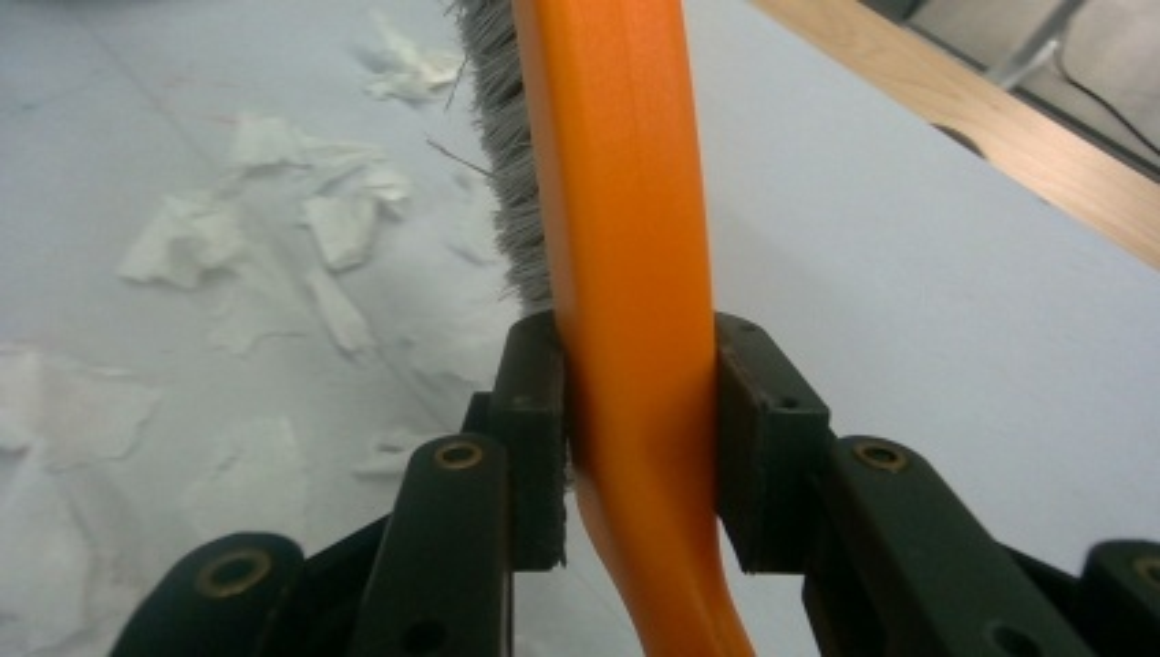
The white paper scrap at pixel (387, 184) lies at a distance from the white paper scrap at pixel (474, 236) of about 47 mm.
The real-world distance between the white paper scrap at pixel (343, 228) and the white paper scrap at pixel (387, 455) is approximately 98 mm.
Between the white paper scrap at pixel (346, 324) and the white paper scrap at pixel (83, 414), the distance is 90 mm.
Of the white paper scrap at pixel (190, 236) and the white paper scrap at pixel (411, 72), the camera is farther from the white paper scrap at pixel (411, 72).
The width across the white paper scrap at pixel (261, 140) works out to 32 mm.
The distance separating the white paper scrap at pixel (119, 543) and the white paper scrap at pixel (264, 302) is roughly 91 mm.
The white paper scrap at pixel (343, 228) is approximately 25 mm in width.
